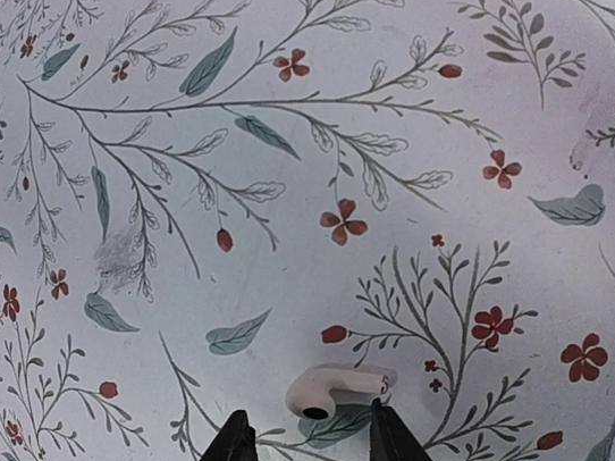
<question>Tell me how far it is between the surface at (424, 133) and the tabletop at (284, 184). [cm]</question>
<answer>~5.0 cm</answer>
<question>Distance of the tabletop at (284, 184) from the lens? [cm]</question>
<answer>It's 13.1 cm away.</answer>
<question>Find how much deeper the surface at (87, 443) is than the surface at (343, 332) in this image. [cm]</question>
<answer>2.0 cm farther.</answer>
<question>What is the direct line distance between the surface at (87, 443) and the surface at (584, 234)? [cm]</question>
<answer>~21.7 cm</answer>
